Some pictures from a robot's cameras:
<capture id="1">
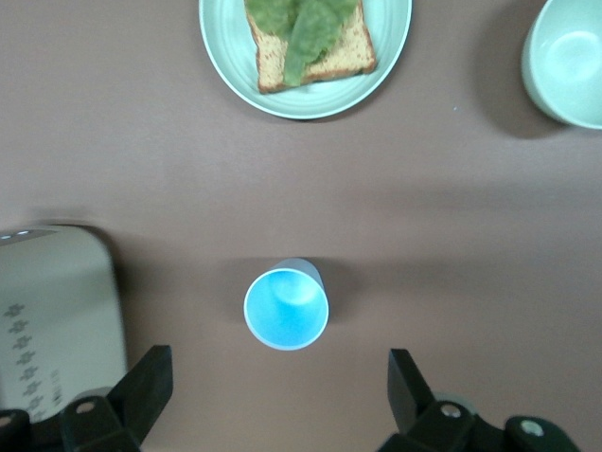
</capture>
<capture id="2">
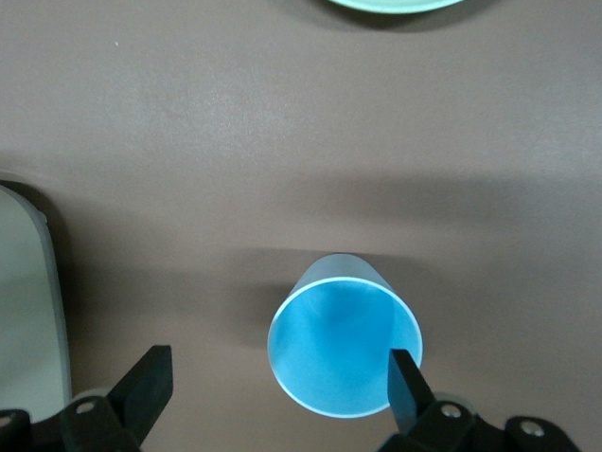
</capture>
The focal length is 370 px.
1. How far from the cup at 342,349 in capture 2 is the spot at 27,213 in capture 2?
It comes to 8.9 in.
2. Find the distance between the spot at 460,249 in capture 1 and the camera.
Approximately 15.3 in.
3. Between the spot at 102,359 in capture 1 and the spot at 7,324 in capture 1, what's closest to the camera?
The spot at 7,324 in capture 1 is the nearer one.
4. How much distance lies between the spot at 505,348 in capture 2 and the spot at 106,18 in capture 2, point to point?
My estimate is 13.9 in.
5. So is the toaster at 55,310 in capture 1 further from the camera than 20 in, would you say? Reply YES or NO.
NO
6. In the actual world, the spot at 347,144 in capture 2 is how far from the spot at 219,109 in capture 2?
Around 3.5 in.
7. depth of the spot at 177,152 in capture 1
The spot at 177,152 in capture 1 sits about 15.7 in away.
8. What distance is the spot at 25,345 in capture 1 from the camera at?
Somewhere near 11.4 in.
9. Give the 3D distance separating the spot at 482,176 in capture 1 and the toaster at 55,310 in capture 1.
Looks like 16.7 in.
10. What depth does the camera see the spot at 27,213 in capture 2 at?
It's roughly 9.6 in from the lens.
